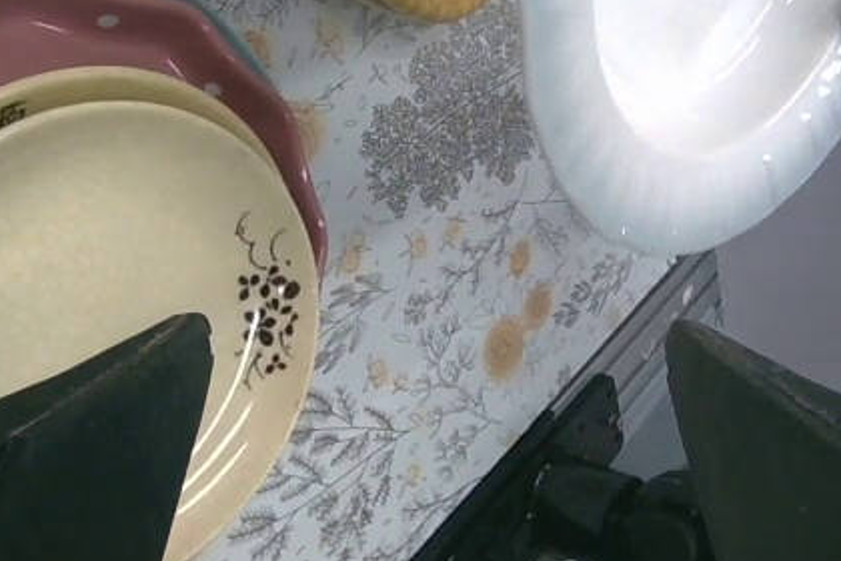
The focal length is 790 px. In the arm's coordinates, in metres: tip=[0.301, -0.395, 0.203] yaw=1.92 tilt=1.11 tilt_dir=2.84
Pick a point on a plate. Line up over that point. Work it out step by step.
Plate: at (91, 223)
Going straight down, the gripper lands at: (90, 276)
Gap right in the picture ≈ 0.000 m
Gap up in the picture ≈ 0.016 m
Picture right, in the arm's axes = (cos(yaw), sin(yaw)) = (cos(1.92), sin(1.92)) = (-0.342, 0.940)
Picture up, in the arm's axes = (-sin(yaw), cos(yaw)) = (-0.940, -0.342)
Move = gap right × picture right + gap up × picture up = 0.000 × (-0.342, 0.940) + 0.016 × (-0.940, -0.342) = (-0.015, -0.005) m
New position = tip + move = (0.301, -0.395) + (-0.015, -0.005) = (0.286, -0.400) m
Length of the move = √((-0.015)² + (-0.005)²) = 0.016 m
Already lined up (within 0.02 m)? 0.016 < 0.02, so yes
